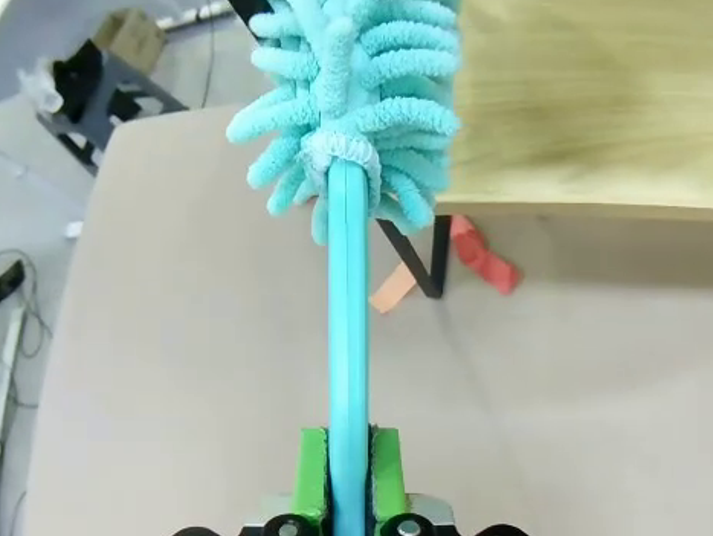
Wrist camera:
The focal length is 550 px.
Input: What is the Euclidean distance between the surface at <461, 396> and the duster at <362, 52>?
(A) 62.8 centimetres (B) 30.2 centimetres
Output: (B)
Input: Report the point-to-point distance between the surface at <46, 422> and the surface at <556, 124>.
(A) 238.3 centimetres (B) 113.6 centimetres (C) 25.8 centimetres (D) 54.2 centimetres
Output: (D)
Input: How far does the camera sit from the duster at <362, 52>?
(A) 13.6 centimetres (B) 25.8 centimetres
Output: (A)
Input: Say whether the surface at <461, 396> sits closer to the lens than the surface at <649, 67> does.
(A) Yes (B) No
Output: (B)
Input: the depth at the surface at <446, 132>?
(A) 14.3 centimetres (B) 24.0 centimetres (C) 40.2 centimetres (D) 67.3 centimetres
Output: (A)
